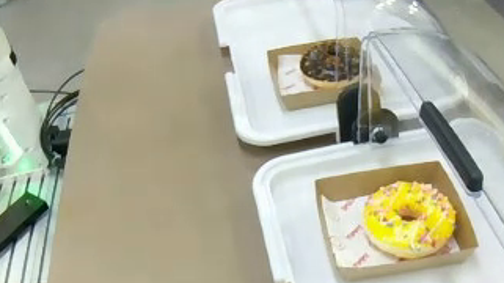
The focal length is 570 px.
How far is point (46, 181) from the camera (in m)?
0.970
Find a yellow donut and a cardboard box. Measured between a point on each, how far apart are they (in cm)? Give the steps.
Yellow donut: pixel (407, 216), depth ≈ 57.1 cm
Cardboard box: pixel (347, 187), depth ≈ 62.1 cm
Offset across the image ≈ 6.3 cm
Depth offset = 62.1 - 57.1 = 5.0 cm
Distance = √(offset across the image² + depth offset²) = √(6.3² + 5.0²) = 8.0 cm
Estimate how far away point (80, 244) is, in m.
0.645
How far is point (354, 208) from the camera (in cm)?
61.1
